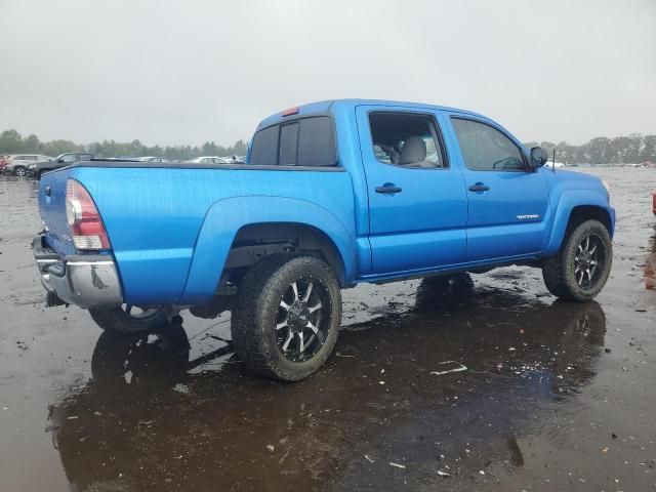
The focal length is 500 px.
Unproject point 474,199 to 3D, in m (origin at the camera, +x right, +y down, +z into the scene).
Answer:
(1.26, -0.40, 4.33)

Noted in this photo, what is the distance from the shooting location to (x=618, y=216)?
45.0 ft

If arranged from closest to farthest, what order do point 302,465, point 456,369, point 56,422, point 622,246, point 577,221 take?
point 302,465 < point 56,422 < point 456,369 < point 577,221 < point 622,246

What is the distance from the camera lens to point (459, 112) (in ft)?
15.0

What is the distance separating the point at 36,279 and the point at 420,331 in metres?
4.94

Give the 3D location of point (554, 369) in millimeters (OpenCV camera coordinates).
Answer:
(1627, 889, 3607)

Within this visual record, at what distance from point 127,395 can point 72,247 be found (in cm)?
104

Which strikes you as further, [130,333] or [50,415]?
[130,333]

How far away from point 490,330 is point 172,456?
2.98 m

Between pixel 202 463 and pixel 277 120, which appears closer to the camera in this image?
pixel 202 463

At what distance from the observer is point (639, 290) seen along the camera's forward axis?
573cm

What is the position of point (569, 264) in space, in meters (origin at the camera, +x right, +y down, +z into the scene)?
(2.46, 0.19, 5.10)

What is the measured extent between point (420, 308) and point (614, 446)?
2789 millimetres

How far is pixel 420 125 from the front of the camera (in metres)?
4.46

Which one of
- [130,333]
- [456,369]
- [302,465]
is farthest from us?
[130,333]

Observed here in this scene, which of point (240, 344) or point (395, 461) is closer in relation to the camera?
point (395, 461)

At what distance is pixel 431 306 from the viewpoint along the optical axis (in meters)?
5.34

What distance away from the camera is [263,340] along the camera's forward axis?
3221mm

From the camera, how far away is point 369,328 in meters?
4.64

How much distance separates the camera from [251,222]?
10.4ft

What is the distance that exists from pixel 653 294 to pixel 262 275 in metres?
4.59

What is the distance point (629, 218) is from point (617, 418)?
12.1 metres

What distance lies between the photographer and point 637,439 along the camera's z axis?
2.67m
